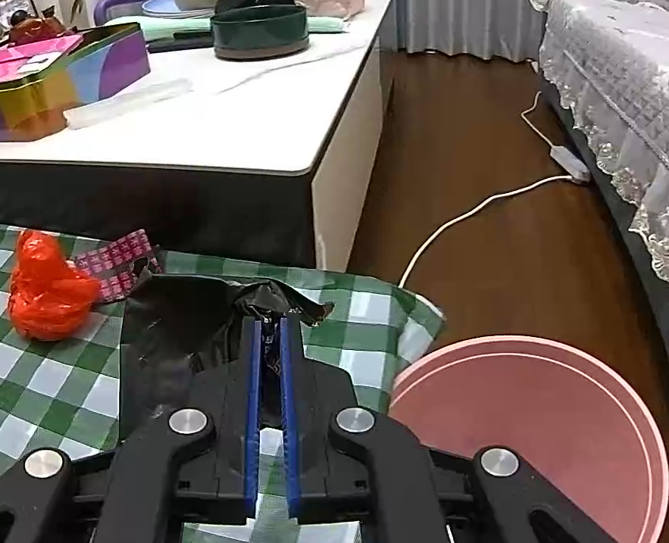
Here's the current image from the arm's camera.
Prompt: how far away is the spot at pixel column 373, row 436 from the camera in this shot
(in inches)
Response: Roughly 3.2 in

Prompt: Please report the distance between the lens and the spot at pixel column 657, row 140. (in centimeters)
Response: Roughly 63.8 cm

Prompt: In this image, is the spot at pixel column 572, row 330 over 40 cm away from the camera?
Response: Yes

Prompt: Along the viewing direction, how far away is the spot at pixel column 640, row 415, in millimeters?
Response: Roughly 307 mm

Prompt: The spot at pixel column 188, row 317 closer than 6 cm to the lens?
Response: No

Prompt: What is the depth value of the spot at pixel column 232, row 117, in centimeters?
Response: Roughly 42.3 cm

